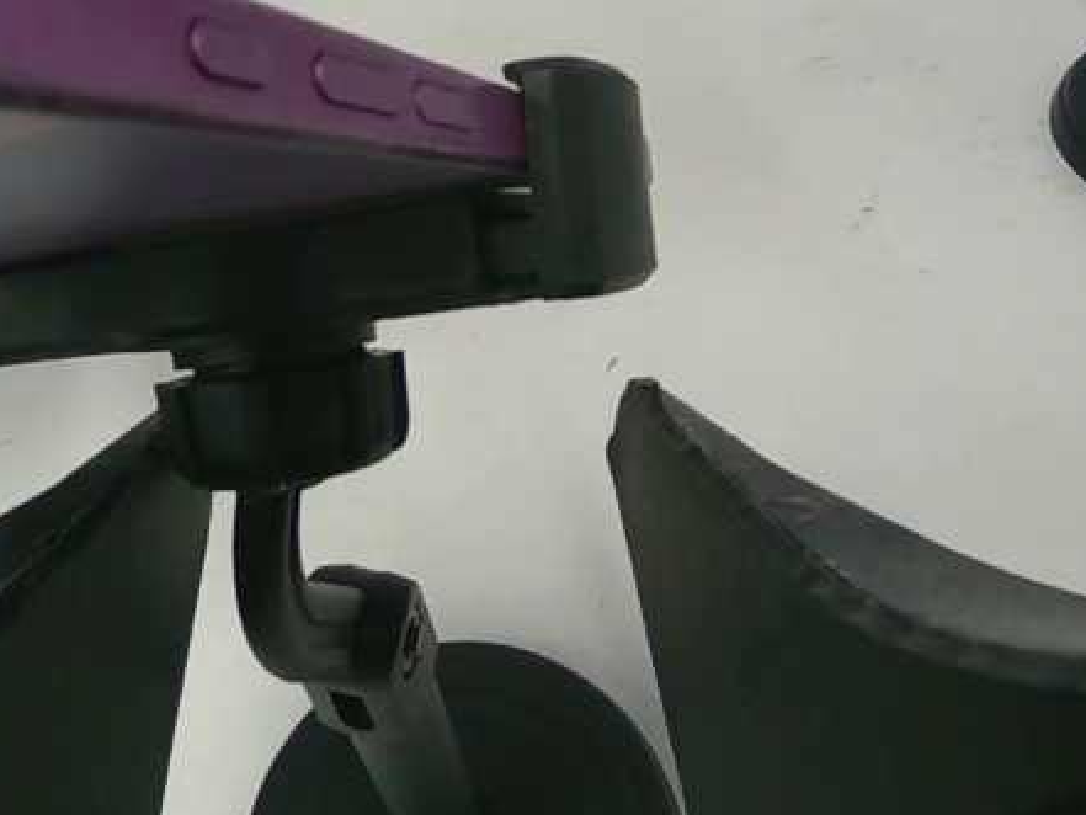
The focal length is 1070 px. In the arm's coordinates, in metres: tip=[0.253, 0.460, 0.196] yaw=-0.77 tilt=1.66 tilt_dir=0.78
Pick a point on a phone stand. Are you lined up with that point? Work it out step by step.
Phone stand: at (306, 409)
Where the gripper would land if lowered vertically: (517, 801)
Offset right in the image ≈ -0.007 m
Offset up in the image ≈ -0.023 m, ignoring height (the point only appears above the landing spot because of the viewpoint)
Image right, in the arm's axes = (cos(yaw), sin(yaw)) = (cos(-0.77), sin(-0.77)) = (0.718, -0.696)
Image up, in the arm's axes = (-sin(yaw), cos(yaw)) = (0.696, 0.718)
Move = offset right × image right + offset up × image up = -0.007 × (0.718, -0.696) + (-0.023) × (0.696, 0.718) = (-0.021, -0.012) m
Target = tip + move = (0.253, 0.460) + (-0.021, -0.012) = (0.232, 0.448) m
Distance to move = √((-0.021)² + (-0.012)²) = 0.024 m
Lined up (within 0.02 m)? 0.024 ≥ 0.02, so no
